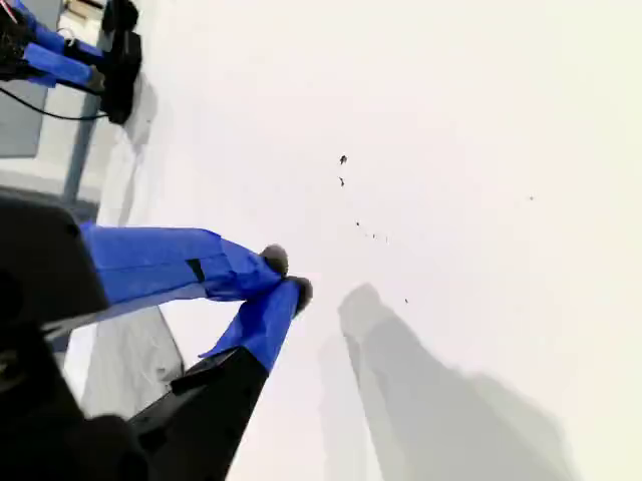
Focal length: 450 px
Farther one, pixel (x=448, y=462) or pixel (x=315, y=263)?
Out of pixel (x=448, y=462) and pixel (x=315, y=263), the one further from the camera is pixel (x=315, y=263).
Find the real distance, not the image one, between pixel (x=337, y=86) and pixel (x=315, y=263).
A straight line from pixel (x=337, y=86) to pixel (x=315, y=263) would be 7.4 cm long.
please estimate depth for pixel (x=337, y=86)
From where the picture was taken, pixel (x=337, y=86) is about 18.8 cm away.
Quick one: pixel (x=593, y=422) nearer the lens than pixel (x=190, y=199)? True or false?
true
